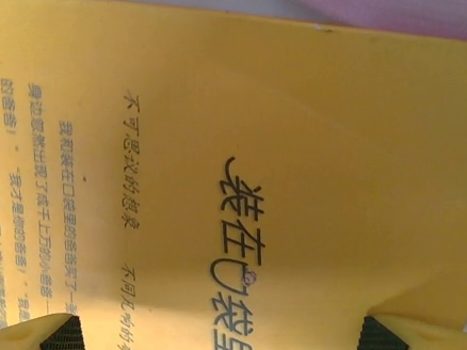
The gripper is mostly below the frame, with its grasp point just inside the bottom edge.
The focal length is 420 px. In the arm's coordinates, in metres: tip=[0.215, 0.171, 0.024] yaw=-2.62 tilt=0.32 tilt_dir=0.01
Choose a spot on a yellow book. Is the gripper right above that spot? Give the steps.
Yellow book: at (200, 129)
Spot straight below the gripper: (233, 314)
Gap right in the image ≈ -0.008 m
Gap up in the image ≈ 0.045 m
Image right, in the arm's axes = (cos(yaw), sin(yaw)) = (cos(-2.62), sin(-2.62)) = (-0.867, -0.498)
Image up, in the arm's axes = (-sin(yaw), cos(yaw)) = (0.498, -0.867)
Move = gap right × image right + gap up × image up = -0.008 × (-0.867, -0.498) + 0.045 × (0.498, -0.867) = (0.029, -0.035) m
Target = tip + move = (0.215, 0.171) + (0.029, -0.035) = (0.244, 0.136) m
Distance to move = √(0.029² + (-0.035)²) = 0.045 m
Lined up (within 0.02 m)? 0.045 ≥ 0.02, so no
